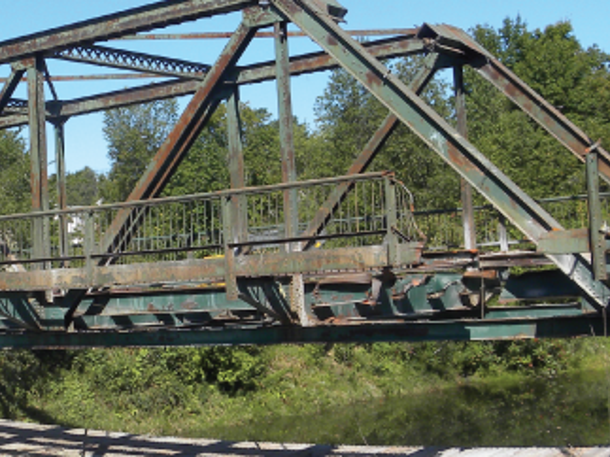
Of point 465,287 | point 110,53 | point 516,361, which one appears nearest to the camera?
point 465,287

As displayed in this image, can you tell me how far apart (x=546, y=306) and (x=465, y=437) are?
17416 mm

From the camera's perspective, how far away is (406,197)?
36.1 ft

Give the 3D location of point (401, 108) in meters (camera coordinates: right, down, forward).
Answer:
(0.92, -1.17, 10.71)

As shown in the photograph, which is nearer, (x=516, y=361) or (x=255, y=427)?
(x=255, y=427)

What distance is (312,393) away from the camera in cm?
3324

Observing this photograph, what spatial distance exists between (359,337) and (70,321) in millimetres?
3687

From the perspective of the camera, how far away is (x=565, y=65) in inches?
2539

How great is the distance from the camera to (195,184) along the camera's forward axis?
5821 cm

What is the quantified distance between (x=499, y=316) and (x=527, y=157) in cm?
3207

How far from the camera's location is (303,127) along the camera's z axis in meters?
70.3

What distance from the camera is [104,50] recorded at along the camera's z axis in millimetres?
13764

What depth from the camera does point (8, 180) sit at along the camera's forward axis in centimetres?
5773

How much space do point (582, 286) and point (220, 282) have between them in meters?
3.75

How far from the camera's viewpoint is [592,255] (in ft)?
31.4

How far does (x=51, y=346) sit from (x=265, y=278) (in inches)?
160

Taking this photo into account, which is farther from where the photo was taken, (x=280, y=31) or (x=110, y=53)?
(x=110, y=53)

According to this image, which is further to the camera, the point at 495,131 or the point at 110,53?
the point at 495,131

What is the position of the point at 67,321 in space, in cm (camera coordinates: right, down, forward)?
(-290, 114, 1292)

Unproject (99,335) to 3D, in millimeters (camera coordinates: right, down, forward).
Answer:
(-2546, 1324, 13170)

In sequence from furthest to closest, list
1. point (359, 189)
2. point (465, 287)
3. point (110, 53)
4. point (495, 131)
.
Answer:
point (495, 131) > point (359, 189) > point (110, 53) > point (465, 287)

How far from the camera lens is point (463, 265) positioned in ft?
34.1

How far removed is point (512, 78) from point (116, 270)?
5009mm
